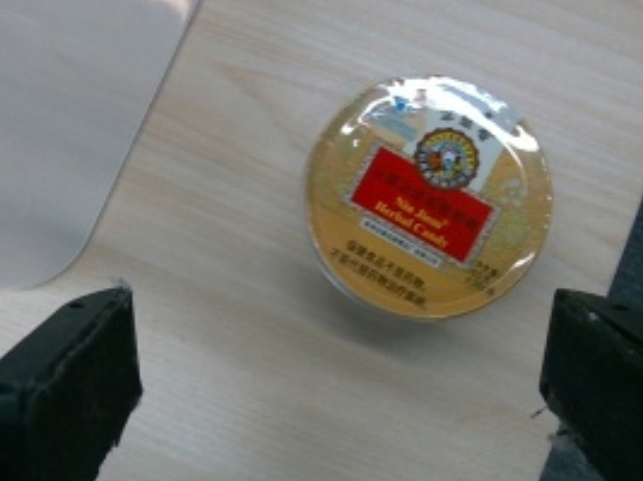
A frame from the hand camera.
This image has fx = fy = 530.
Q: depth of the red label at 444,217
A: 147 mm
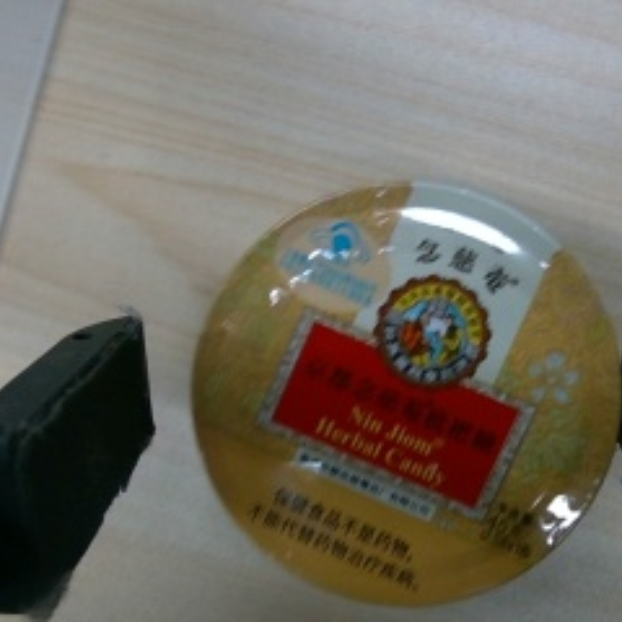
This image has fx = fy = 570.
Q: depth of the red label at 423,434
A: 92 mm
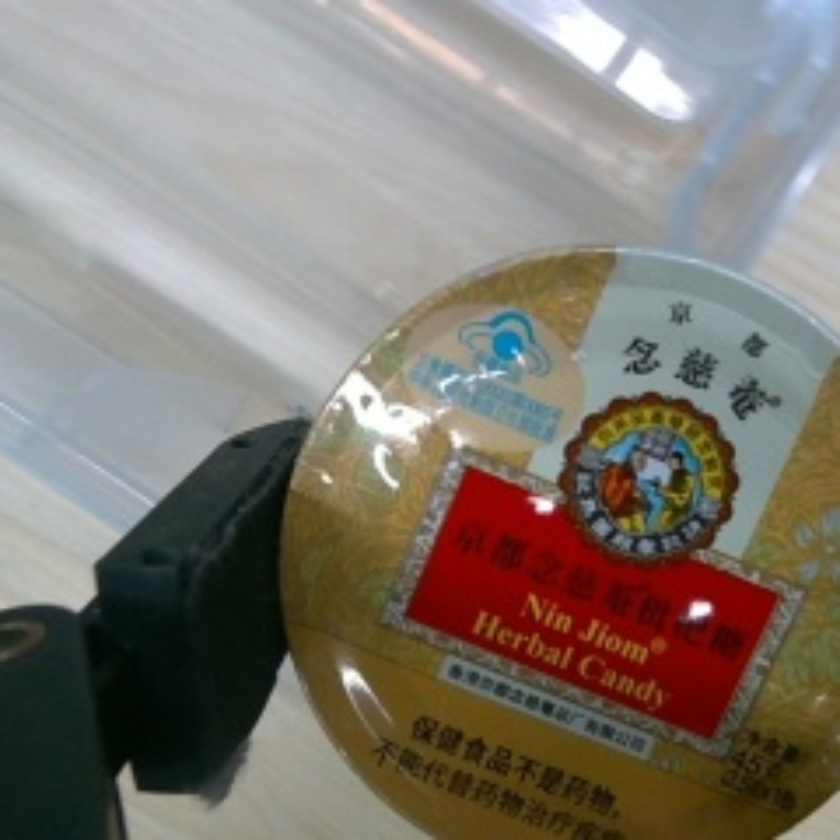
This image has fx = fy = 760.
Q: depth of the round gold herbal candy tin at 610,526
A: 69 mm
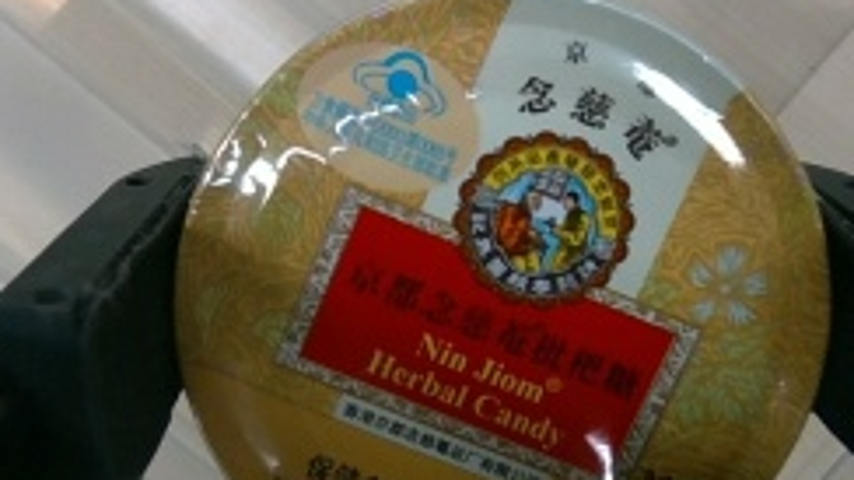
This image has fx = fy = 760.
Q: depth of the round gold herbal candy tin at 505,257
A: 68 mm
